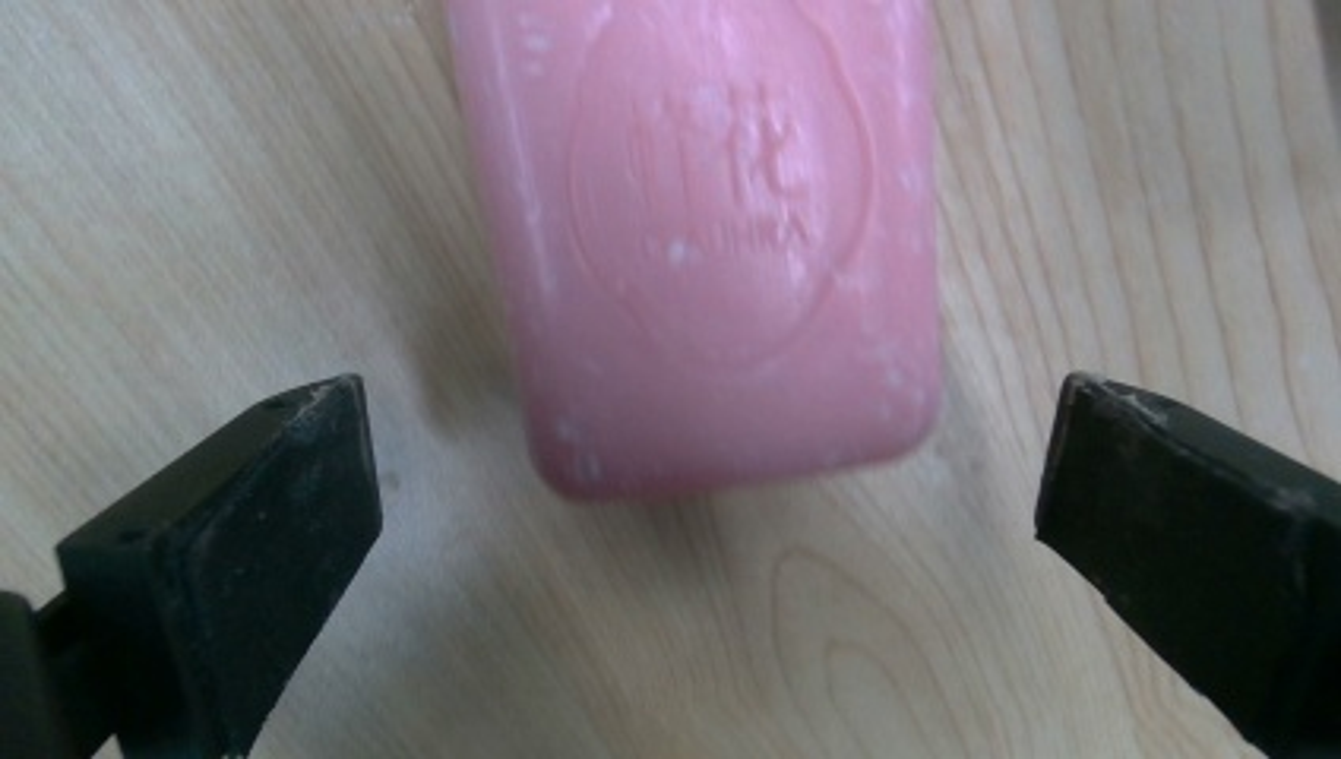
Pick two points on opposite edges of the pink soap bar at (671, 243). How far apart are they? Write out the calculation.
Actual size ≈ 4.7 cm
Endpoints: (493, 250), (932, 235)
Apparent size = √((932 - 493)² + (250 - 235)²) = 439 px
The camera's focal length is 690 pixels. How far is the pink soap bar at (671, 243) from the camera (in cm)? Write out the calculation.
Distance from the camera = focal length · actual size / apparent size = 690 · 4.7 / 439 = 7.4 cm
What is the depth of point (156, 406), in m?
0.103
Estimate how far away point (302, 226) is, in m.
0.098
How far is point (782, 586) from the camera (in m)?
0.118
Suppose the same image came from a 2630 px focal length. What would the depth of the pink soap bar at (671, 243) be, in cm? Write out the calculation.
Distance from the camera = focal length · actual size / apparent size = 2630 · 4.7 / 439 = 28.2 cm
